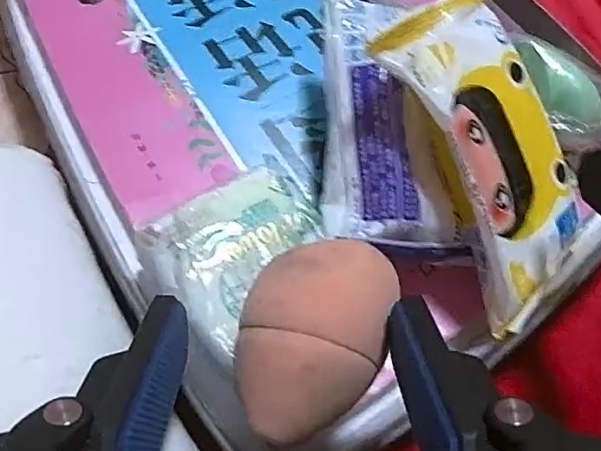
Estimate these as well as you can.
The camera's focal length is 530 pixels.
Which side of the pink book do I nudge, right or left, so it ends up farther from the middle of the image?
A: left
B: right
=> B: right
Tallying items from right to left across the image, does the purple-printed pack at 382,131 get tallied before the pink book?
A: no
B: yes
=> B: yes
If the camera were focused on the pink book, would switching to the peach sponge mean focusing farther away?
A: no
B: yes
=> A: no
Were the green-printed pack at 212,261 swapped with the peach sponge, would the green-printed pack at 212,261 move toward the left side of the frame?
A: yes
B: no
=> B: no
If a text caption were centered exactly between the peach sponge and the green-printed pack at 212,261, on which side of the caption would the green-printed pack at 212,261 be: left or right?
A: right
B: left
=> B: left
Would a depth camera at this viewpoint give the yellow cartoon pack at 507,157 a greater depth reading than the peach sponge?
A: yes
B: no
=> A: yes
